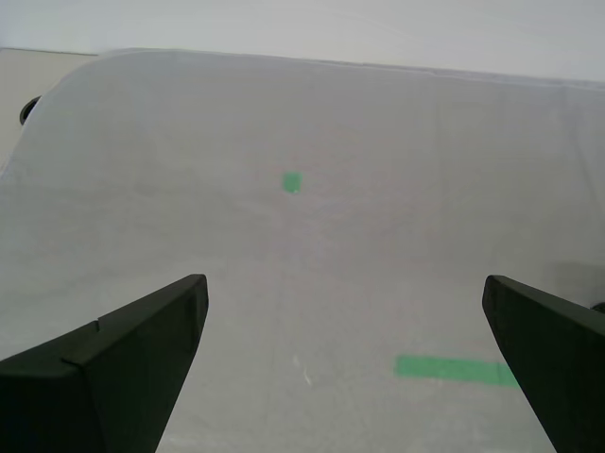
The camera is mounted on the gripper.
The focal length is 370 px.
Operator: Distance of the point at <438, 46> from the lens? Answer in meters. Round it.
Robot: 0.49 m
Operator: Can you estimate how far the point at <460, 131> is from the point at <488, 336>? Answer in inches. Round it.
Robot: 10 in
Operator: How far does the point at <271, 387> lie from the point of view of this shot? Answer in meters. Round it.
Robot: 0.31 m
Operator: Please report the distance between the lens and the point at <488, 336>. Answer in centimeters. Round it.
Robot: 34 cm
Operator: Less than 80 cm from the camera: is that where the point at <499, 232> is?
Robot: yes
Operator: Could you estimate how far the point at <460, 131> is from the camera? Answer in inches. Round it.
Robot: 18 in
